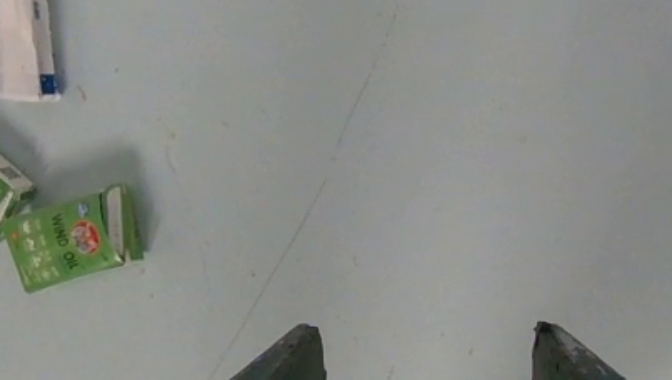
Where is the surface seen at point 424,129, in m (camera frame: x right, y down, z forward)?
(0.036, -0.024, 0.290)

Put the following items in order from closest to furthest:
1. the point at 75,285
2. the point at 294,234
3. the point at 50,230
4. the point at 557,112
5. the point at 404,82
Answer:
the point at 557,112
the point at 404,82
the point at 294,234
the point at 50,230
the point at 75,285

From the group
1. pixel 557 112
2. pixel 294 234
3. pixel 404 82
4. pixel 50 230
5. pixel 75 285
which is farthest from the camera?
pixel 75 285

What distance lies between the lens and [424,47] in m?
0.287

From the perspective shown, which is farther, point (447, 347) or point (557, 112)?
point (447, 347)

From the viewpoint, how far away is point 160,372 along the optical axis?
0.346m

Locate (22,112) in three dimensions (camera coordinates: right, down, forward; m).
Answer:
(-0.144, -0.035, 0.359)

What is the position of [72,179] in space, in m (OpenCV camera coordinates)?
(-0.121, -0.004, 0.353)

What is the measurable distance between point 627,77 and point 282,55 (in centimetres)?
13.9

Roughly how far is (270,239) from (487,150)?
0.102 metres

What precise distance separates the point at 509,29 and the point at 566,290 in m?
0.104

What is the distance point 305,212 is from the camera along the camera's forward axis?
312 millimetres

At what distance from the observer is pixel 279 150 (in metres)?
0.313

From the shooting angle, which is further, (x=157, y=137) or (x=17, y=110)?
(x=17, y=110)

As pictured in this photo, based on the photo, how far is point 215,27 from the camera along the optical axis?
0.319 metres

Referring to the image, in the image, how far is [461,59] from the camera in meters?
0.282

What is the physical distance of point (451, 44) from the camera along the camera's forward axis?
28.3 cm

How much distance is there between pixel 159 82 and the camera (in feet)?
1.086

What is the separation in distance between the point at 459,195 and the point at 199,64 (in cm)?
12.6

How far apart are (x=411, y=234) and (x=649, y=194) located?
0.096 meters

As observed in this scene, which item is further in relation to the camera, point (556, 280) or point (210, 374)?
point (210, 374)

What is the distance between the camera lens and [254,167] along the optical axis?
0.318 meters

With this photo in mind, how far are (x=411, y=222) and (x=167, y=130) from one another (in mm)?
117
